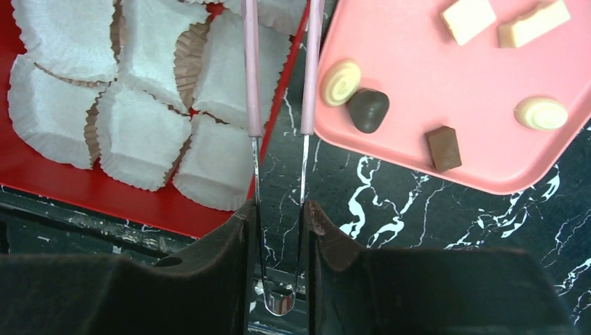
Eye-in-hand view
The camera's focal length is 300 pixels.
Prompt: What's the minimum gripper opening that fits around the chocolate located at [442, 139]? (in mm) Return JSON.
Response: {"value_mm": 22}

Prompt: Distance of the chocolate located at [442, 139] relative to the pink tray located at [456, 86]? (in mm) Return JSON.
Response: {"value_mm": 44}

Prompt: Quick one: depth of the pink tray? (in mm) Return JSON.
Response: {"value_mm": 241}

